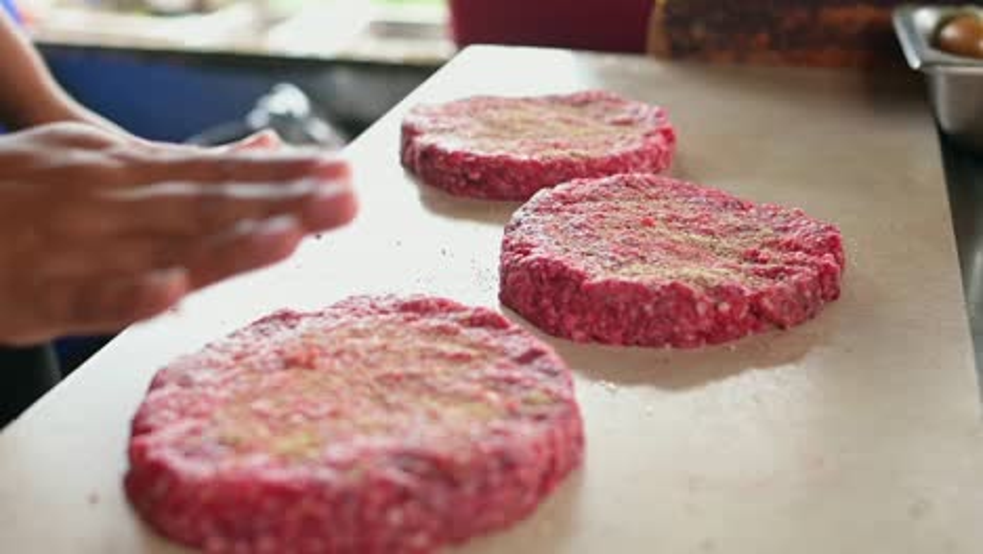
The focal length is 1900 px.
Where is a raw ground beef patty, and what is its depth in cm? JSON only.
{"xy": [664, 263], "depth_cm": 66.6}
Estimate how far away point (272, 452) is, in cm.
56.7
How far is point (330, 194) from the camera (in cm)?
57.5
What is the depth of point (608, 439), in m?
0.607
